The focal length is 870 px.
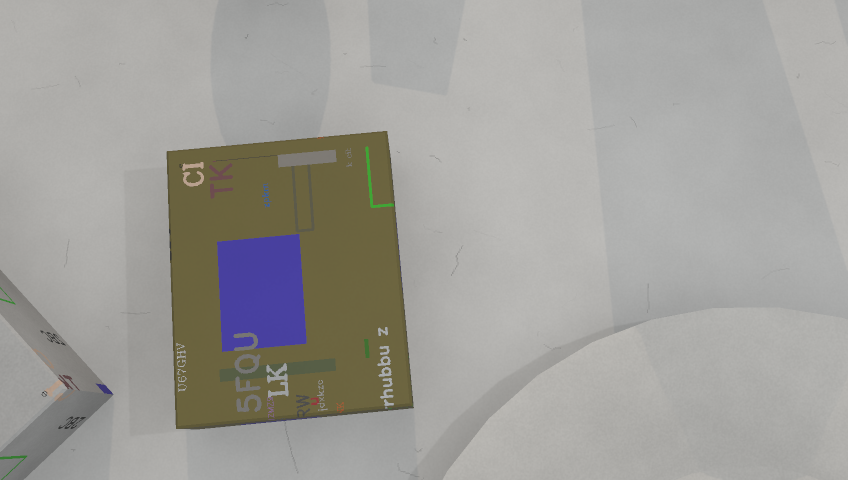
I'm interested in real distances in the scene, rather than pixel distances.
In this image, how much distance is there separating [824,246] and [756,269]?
0.084 ft

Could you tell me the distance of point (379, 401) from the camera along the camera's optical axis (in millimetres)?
262

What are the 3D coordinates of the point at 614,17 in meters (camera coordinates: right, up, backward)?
(0.070, 0.082, -0.320)

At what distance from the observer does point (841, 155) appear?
30.8 centimetres

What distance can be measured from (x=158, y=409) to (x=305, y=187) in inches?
3.55

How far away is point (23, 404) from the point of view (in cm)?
25.1

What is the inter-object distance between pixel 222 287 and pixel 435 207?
3.13 inches

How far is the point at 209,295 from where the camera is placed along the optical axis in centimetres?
26.9

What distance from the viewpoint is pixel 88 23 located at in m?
0.320

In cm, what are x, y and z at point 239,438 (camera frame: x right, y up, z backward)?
(-6.1, -6.6, -28.8)

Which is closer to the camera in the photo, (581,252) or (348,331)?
(348,331)

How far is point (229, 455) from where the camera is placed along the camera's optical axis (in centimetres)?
28.7

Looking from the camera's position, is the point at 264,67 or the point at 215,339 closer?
the point at 215,339

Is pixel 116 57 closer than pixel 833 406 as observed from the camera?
No

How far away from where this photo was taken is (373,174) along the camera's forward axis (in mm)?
277

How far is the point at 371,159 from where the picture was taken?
27.8 centimetres

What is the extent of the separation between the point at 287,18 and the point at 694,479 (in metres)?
0.214
